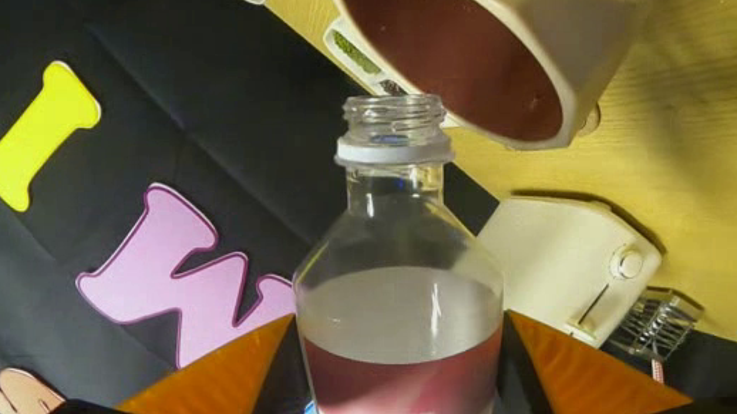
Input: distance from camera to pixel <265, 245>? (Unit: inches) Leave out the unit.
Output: 28.4
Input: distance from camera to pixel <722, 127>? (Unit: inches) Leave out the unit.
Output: 8.5
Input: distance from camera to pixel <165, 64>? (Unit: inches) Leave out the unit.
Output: 26.6
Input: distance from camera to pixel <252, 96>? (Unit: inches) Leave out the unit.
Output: 27.2
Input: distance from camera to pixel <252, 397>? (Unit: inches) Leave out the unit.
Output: 4.2
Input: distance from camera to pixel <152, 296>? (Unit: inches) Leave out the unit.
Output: 28.3
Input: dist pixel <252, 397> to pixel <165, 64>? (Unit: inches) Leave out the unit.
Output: 28.2
